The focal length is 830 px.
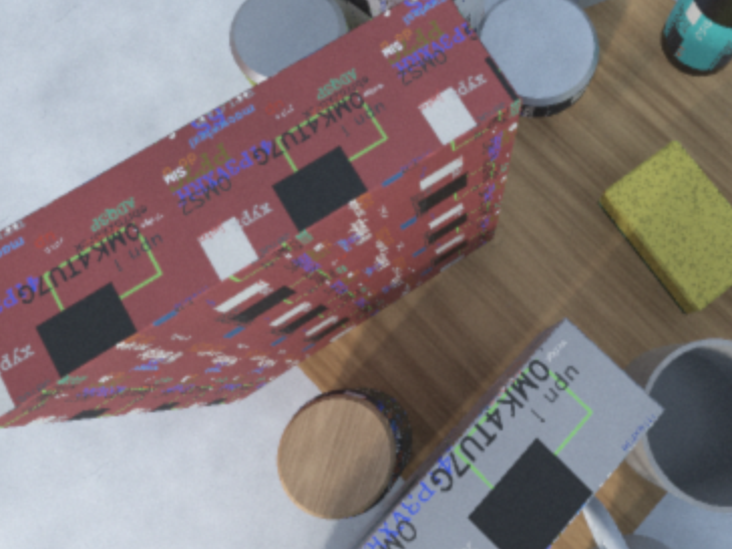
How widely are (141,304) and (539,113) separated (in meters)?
0.348

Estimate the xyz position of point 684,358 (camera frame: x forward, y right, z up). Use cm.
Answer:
(52.4, 20.5, -5.5)

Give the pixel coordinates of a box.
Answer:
[240, 232]

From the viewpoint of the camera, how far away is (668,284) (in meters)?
0.517

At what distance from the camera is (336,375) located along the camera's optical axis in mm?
554

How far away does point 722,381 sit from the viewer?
0.519m

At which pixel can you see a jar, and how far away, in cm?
(344, 451), 43.5 cm

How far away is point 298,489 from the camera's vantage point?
436 millimetres

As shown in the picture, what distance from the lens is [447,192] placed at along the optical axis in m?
0.335

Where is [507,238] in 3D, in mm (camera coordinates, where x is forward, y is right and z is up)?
(551, 95, 24)

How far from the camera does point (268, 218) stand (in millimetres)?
273

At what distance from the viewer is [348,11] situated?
1.613 feet

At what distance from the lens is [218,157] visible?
0.909ft

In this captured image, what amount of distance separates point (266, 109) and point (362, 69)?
0.114 feet
